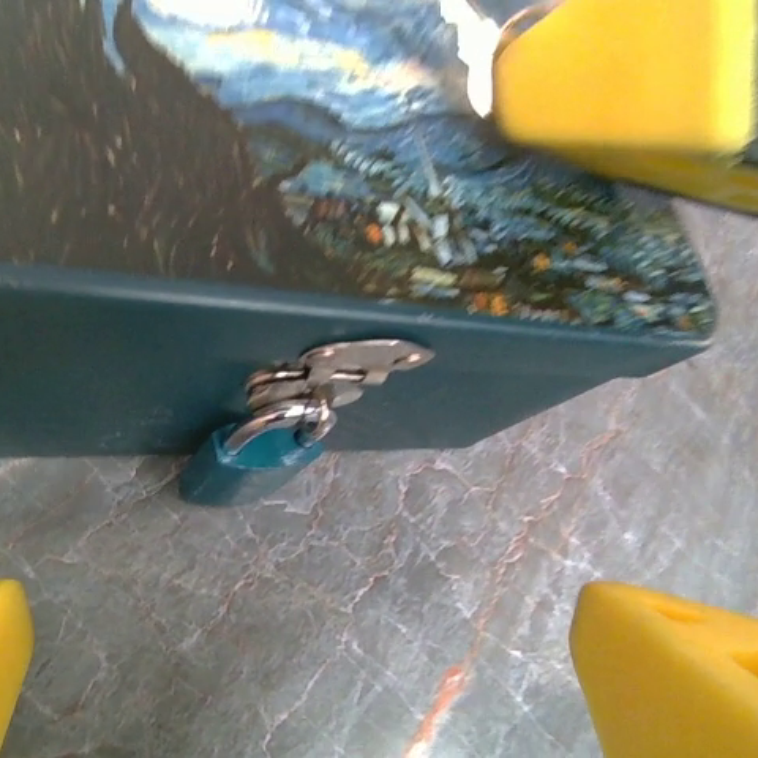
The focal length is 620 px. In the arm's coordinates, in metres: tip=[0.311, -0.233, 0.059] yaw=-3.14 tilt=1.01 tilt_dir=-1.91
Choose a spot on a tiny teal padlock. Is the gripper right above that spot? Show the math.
Tiny teal padlock: pixel (248, 458)
Going straight down, the gripper lands at: (199, 635)
Gap right in the picture ≈ -0.001 m
Gap up in the picture ≈ 0.031 m
Picture right, in the arm's axes = (cos(yaw), sin(yaw)) = (cos(-3.14), sin(-3.14)) = (-1.000, -0.002)
Picture up, in the arm's axes = (-sin(yaw), cos(yaw)) = (0.002, -1.000)
Move = gap right × picture right + gap up × picture up = -0.001 × (-1.000, -0.002) + 0.031 × (0.002, -1.000) = (0.001, -0.031) m
Goal = tip + move = (0.311, -0.233) + (0.001, -0.031) = (0.312, -0.264) m
Distance to move = √(0.001² + (-0.031)²) = 0.031 m
Lined up (within 0.02 m)? 0.031 ≥ 0.02, so no
